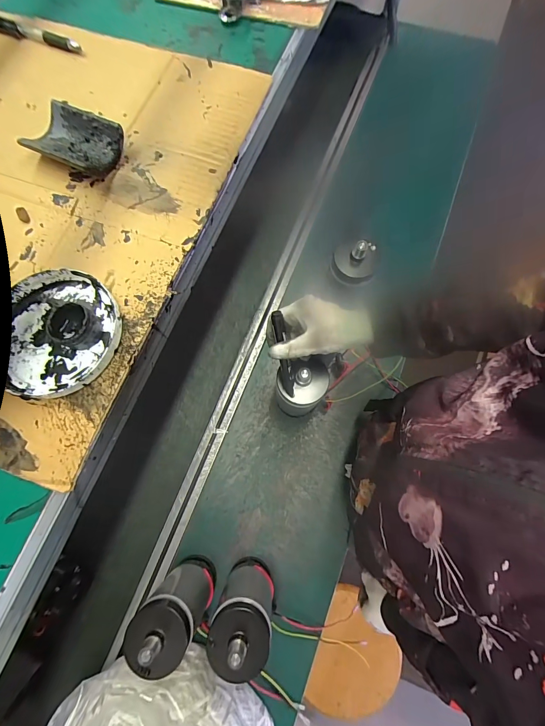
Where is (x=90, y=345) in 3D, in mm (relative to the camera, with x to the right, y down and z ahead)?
(-163, -16, 292)

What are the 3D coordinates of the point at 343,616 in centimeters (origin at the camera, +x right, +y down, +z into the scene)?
(18.5, 66.1, 84.9)

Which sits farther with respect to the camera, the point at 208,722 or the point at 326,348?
the point at 208,722

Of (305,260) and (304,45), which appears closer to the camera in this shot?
(304,45)

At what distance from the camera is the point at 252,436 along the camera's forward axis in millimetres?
677

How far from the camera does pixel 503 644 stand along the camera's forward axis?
0.210 m

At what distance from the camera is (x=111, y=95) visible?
40.1 cm

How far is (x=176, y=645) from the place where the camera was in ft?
1.365

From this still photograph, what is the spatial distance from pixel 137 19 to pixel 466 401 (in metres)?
0.692

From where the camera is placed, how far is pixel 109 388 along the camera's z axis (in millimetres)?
285

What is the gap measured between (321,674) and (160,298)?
1.053 meters

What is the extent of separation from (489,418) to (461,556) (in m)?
0.119

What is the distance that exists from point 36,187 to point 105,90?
15.9cm

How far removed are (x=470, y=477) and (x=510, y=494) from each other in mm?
29

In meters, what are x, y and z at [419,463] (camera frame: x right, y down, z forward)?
(0.133, 0.091, 0.294)

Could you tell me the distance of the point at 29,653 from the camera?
0.537 m

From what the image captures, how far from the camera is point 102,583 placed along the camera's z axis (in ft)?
1.962

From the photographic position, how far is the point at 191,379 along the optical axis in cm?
71.4

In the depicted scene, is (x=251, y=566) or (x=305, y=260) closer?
(x=251, y=566)

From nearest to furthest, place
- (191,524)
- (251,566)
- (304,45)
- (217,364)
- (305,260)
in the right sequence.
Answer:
(304,45) → (251,566) → (191,524) → (217,364) → (305,260)

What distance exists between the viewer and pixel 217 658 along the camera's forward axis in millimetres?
397

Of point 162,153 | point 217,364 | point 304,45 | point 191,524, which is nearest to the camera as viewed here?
point 162,153

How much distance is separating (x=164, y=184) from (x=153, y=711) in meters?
0.699
